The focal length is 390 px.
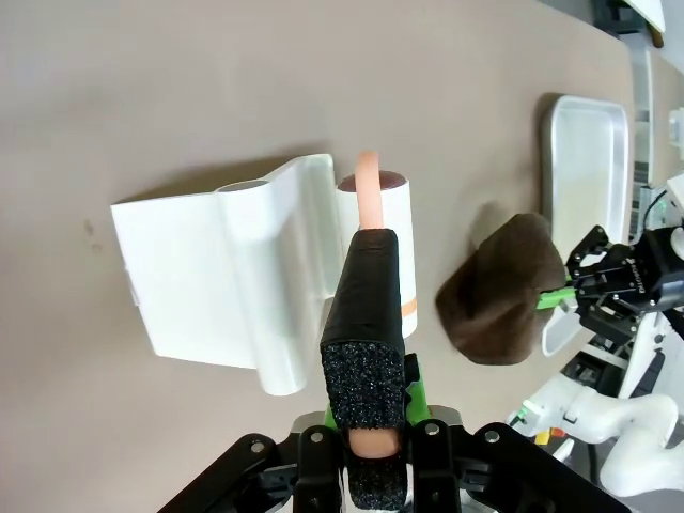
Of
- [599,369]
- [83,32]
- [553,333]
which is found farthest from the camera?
[599,369]

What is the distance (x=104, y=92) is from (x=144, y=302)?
13.0cm

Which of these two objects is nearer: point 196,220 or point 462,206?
point 196,220

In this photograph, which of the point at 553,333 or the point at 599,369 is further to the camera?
the point at 599,369

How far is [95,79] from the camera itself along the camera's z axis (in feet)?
0.572

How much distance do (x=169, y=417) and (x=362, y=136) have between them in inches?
10.03

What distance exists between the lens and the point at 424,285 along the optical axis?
0.354 meters

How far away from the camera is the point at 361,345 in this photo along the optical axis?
0.090 metres

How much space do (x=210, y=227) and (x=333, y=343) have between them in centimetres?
11.9

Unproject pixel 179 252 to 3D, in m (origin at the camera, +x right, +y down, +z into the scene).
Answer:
(-0.087, -0.005, 0.196)

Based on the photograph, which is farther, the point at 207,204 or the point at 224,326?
the point at 224,326

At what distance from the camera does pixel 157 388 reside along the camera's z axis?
0.798 ft

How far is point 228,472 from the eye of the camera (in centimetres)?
8.4

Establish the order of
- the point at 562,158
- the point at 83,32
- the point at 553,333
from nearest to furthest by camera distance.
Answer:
the point at 83,32 → the point at 562,158 → the point at 553,333

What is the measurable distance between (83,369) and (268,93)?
0.220m

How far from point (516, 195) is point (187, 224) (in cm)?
35.1

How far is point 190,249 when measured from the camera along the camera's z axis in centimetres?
19.3

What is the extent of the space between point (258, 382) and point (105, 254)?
14.8 centimetres

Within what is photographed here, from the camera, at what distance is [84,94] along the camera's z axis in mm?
174

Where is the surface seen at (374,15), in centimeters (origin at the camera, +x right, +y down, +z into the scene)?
(2.5, -19.0, 25.7)

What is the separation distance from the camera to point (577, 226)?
50.7 centimetres

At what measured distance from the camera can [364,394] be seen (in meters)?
0.094

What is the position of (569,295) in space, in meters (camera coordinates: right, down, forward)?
(0.211, 0.031, 0.319)
